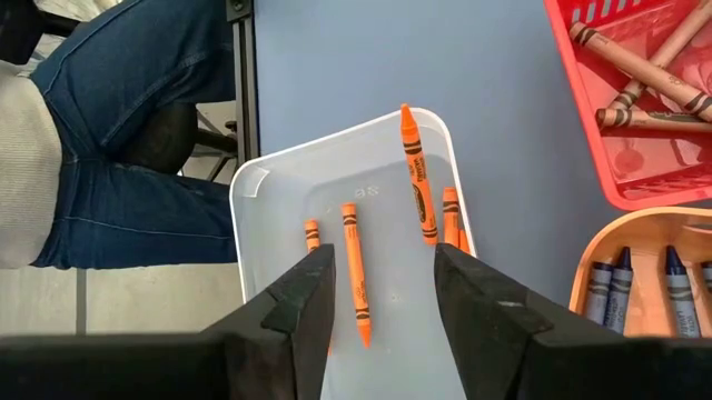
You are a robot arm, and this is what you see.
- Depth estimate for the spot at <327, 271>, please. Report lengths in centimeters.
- It's about 8.3 centimeters away.
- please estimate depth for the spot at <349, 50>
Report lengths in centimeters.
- It's about 26.1 centimeters away.
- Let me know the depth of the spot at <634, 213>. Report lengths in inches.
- That's 5.4 inches.
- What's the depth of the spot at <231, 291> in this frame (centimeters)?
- Close to 125.3 centimeters.
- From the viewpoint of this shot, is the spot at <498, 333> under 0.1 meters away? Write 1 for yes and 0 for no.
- 1
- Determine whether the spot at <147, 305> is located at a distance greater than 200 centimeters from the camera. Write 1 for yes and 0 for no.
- 0
